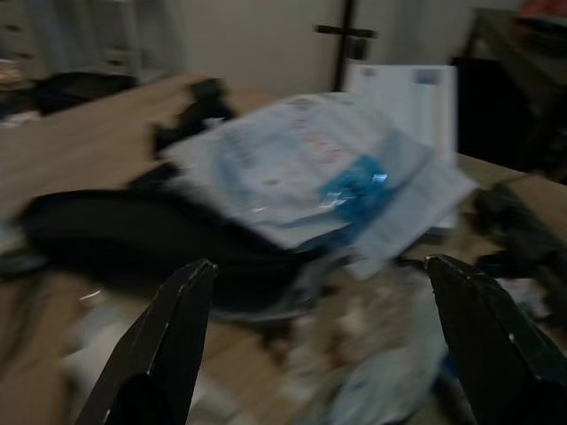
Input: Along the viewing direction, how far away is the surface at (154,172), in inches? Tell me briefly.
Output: The distance between the lens and the surface at (154,172) is 13.2 inches.
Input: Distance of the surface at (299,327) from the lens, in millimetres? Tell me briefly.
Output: Looking through the camera, the surface at (299,327) is about 222 millimetres away.
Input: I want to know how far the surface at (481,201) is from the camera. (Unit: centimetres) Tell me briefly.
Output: Along the camera's viewing axis, the surface at (481,201) is 34.0 centimetres out.
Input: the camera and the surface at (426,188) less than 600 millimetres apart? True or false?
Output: true
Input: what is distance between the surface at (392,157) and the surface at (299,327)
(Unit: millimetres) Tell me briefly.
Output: Taking depth into account, the surface at (392,157) and the surface at (299,327) are 171 millimetres apart.
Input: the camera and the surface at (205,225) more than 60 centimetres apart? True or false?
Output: false
